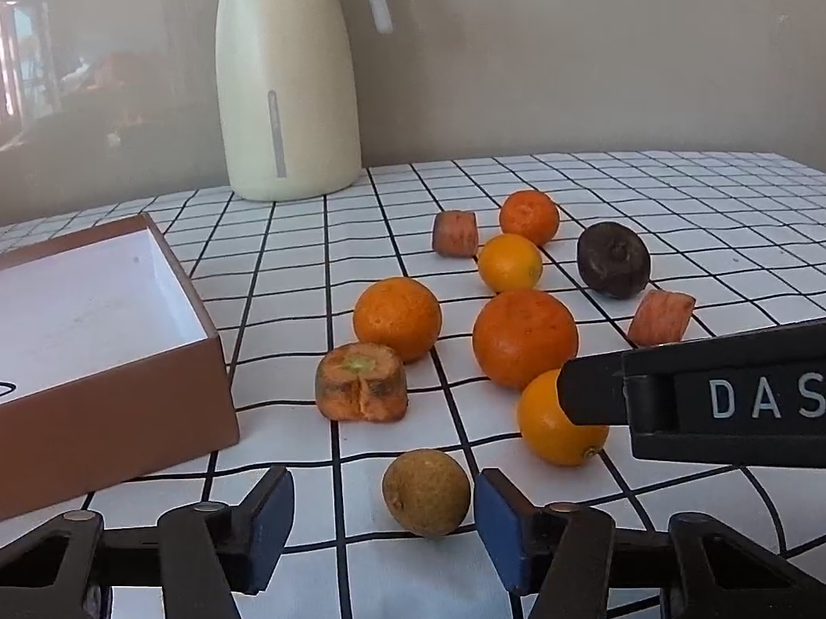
Query: in camera coordinates (x forward, y left, z up), what is the position of the thermos jug? use cm.
Result: (46.8, 8.2, 24.7)
